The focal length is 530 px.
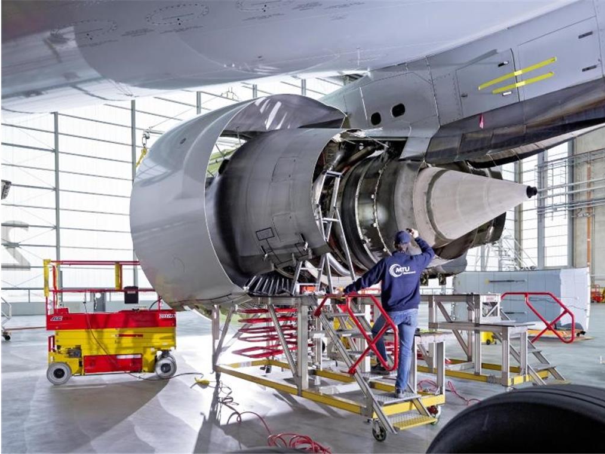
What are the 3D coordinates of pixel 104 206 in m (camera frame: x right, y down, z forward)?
(-9.33, -0.94, 24.90)

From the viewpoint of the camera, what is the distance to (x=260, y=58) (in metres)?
3.80

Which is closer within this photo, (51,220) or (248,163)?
(248,163)

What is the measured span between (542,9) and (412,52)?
108 cm

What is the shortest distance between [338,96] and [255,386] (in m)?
4.30

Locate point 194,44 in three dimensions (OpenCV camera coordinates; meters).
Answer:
(-0.71, -1.20, 3.47)

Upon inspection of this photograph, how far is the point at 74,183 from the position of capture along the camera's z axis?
24.0 meters

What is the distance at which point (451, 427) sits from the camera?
2.26m

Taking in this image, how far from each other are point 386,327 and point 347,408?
3.17 feet

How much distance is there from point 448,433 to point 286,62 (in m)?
2.83

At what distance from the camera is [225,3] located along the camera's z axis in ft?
10.1

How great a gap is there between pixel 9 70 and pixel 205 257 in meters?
3.06

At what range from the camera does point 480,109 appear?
17.1 feet

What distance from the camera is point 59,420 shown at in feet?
19.4

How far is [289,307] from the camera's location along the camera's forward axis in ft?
20.8

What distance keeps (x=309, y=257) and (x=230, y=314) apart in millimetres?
1846

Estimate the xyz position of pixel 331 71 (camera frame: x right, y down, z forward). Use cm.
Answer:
(25, -136, 462)

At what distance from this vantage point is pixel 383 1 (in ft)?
11.1

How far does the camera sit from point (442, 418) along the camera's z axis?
5.86 meters

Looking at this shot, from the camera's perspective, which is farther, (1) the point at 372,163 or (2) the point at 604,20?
(1) the point at 372,163

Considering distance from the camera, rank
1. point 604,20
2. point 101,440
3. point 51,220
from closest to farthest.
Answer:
point 604,20, point 101,440, point 51,220

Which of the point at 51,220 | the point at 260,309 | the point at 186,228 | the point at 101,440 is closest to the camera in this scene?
the point at 101,440

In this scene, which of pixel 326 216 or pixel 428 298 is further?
pixel 428 298
